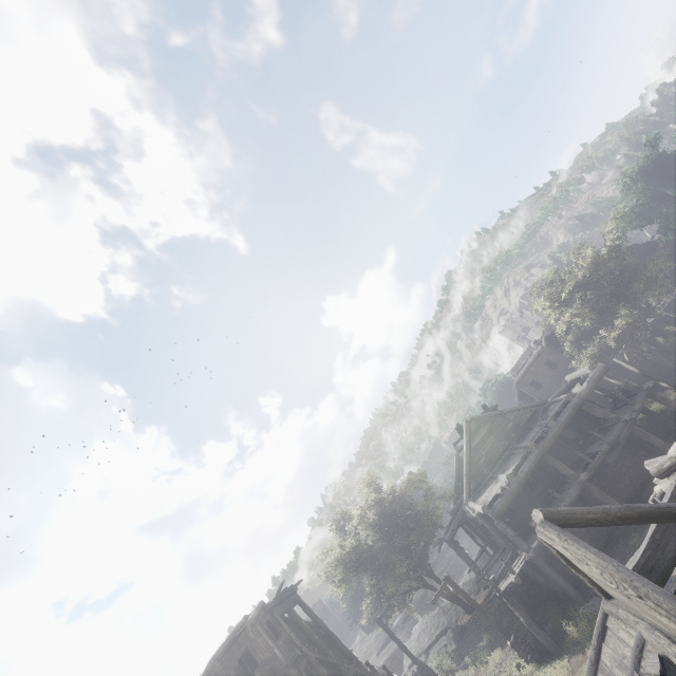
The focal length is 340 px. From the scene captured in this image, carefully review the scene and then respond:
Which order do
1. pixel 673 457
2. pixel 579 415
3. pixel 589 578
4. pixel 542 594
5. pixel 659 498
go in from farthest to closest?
pixel 579 415 → pixel 542 594 → pixel 659 498 → pixel 673 457 → pixel 589 578

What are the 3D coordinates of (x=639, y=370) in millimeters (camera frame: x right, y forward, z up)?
(18736, 21000, -2002)

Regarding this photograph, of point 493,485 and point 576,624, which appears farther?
point 493,485

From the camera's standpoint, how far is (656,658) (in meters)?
7.26

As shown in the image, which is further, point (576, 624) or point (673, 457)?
point (576, 624)

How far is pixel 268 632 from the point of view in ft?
58.1

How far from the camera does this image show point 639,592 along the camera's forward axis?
573 centimetres

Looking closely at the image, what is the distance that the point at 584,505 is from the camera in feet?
61.8

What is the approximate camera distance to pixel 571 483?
18.2 m

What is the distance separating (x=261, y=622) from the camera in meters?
17.9

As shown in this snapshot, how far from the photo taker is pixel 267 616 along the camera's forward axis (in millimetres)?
18750

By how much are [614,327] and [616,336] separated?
289 cm

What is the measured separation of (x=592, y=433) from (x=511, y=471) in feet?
16.3

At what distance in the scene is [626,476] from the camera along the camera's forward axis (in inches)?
757

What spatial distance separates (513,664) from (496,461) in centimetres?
956

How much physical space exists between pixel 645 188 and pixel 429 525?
37.8 m

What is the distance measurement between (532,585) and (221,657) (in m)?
18.6

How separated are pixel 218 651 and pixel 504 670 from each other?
47.5 feet

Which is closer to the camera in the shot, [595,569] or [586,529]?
[595,569]

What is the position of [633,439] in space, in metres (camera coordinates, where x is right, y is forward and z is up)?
(17.37, 19.89, -6.00)

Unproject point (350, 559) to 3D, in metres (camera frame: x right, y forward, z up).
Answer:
(0.96, 26.58, -17.40)

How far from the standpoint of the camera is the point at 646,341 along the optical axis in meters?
30.2

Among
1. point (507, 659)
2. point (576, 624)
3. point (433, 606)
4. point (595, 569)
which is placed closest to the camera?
point (595, 569)
